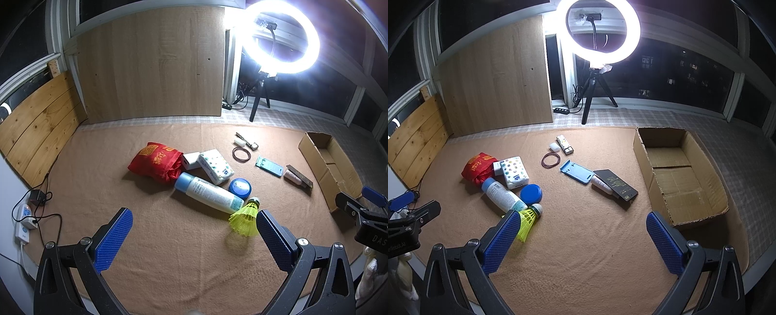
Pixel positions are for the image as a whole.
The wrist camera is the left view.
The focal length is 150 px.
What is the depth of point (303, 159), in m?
0.38
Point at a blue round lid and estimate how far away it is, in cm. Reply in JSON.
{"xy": [240, 188], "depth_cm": 31.0}
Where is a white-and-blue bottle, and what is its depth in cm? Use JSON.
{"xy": [208, 193], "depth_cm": 28.8}
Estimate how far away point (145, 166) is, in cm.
31.7
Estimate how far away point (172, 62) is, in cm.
39.5
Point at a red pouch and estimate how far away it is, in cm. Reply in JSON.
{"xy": [155, 161], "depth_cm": 31.5}
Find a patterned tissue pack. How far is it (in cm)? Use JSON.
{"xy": [215, 166], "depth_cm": 31.3}
